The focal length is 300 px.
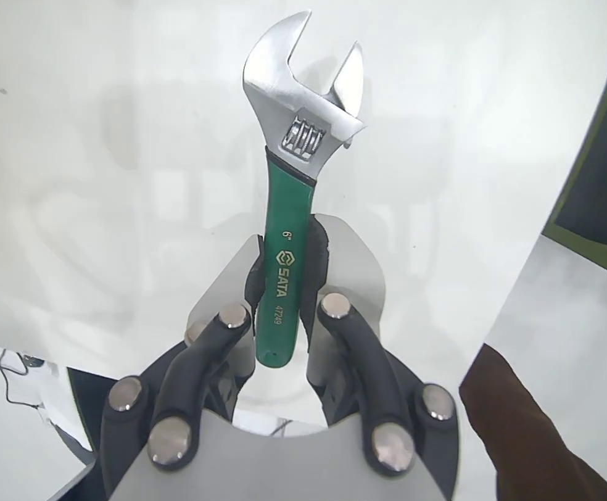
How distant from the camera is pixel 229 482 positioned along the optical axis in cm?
5.2

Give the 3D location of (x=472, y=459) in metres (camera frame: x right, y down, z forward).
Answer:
(0.658, 0.817, 1.149)

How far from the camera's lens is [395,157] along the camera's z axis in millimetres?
139

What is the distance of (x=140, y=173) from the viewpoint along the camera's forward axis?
15.2 centimetres

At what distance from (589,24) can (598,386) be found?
4.532 ft

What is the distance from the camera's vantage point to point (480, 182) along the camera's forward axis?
0.465ft

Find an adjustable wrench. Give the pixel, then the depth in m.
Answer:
[299, 130], 0.103 m

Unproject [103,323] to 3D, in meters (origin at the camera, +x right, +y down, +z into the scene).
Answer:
(-0.138, 0.050, 0.194)

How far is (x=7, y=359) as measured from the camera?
107.0 cm

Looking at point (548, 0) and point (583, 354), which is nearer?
point (548, 0)

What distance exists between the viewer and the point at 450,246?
155mm

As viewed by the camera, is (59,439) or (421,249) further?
(59,439)

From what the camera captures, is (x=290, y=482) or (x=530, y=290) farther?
(x=530, y=290)

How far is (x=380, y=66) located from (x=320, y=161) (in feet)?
0.188

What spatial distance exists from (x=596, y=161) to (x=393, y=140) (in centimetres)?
71.4

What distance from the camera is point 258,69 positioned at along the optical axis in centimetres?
9.6

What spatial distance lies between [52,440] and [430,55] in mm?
1895

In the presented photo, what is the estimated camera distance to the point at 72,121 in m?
0.143
